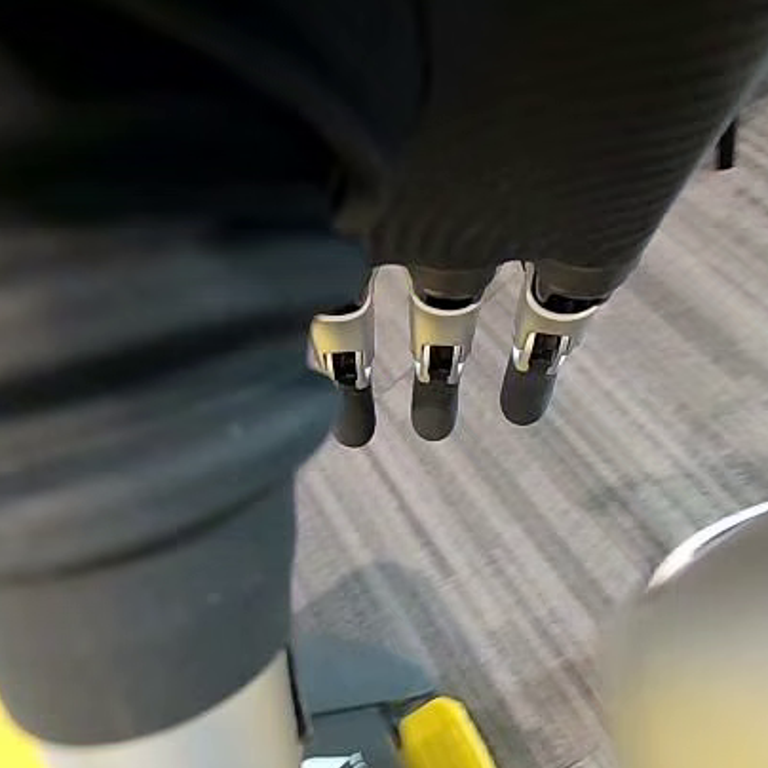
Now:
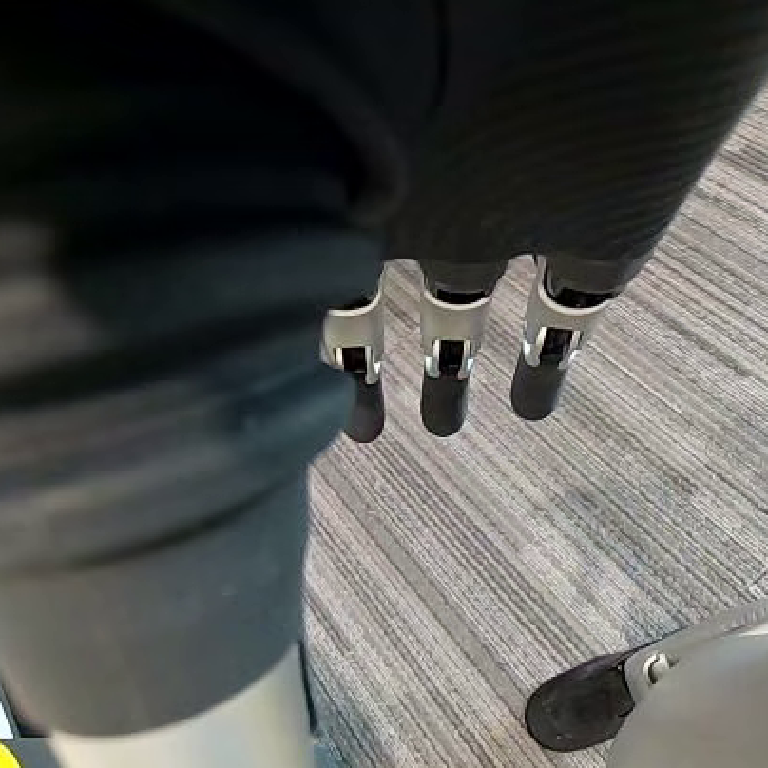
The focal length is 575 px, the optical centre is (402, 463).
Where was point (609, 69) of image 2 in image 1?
on the gripper
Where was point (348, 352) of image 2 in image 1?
on the gripper
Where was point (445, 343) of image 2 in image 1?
on the gripper
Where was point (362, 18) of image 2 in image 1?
on the gripper
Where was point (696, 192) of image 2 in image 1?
out of view
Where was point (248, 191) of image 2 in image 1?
on the gripper
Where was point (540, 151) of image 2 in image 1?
on the gripper
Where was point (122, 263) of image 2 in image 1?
on the gripper
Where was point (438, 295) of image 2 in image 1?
on the gripper
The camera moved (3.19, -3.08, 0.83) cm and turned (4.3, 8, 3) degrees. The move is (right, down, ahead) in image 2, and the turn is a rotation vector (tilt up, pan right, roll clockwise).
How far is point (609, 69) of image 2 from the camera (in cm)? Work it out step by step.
Same point in image 1: it moves with the camera, so can't triangulate
Depth by eye ~ 5.7 cm
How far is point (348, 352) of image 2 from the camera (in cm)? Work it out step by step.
Same point in image 1: it moves with the camera, so can't triangulate
Depth by eye ~ 14.3 cm
